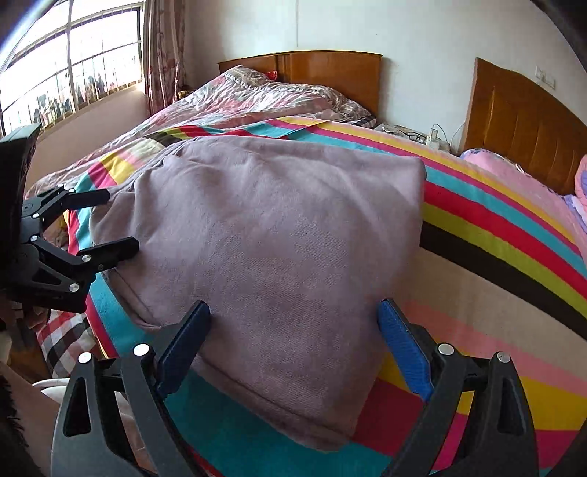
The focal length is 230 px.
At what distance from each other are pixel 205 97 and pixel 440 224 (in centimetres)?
179.6

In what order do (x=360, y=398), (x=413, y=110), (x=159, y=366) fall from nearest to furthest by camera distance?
(x=159, y=366) → (x=360, y=398) → (x=413, y=110)

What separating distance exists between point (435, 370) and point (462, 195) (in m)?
0.309

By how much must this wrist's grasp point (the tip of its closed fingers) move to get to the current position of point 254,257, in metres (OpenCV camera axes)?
(-0.026, -0.028, 0.003)

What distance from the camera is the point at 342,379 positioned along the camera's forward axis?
0.286 feet

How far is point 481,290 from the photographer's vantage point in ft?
0.504

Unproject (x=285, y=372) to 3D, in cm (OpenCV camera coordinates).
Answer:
(-0.4, 5.7, 8.8)

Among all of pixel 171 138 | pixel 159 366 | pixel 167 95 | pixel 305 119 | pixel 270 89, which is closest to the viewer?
pixel 159 366

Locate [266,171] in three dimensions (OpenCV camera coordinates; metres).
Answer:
(-0.027, -0.065, 0.199)

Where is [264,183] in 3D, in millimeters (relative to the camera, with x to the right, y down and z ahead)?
(-26, -50, 187)

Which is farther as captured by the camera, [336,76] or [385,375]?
[336,76]

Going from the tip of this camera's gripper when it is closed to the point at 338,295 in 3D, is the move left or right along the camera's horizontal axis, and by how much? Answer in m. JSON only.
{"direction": "right", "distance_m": 0.021}

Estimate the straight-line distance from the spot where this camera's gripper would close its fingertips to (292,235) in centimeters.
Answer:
4.4

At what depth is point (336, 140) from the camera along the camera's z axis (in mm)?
395

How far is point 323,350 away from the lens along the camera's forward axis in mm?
95

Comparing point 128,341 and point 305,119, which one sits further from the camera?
point 305,119

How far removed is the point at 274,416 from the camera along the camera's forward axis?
0.250 feet

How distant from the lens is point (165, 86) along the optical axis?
4.935ft

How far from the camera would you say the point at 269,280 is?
12.2 cm

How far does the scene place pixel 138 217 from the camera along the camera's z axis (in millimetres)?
167

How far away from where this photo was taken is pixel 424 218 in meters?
0.226

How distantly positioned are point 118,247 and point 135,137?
1.468 meters

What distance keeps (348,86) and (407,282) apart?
160.8 centimetres

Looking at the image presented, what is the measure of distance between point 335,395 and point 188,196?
17.8 centimetres

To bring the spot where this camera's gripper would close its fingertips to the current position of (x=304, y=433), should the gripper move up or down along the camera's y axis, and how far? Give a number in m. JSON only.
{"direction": "down", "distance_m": 0.047}

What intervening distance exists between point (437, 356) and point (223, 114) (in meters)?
1.553

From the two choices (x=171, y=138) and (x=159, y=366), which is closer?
(x=159, y=366)
